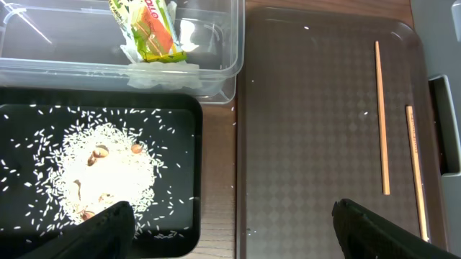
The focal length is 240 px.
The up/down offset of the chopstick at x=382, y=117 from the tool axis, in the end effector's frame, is 3 inches down.
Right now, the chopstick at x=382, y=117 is 14 inches from the gripper tips.
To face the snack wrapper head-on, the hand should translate 4 inches left and 3 inches up.
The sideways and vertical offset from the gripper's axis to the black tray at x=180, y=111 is 3 inches left and 2 inches down.
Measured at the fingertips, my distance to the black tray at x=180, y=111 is 10 inches.
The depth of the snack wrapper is 10 inches.
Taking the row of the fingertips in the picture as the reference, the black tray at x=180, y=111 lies above it.
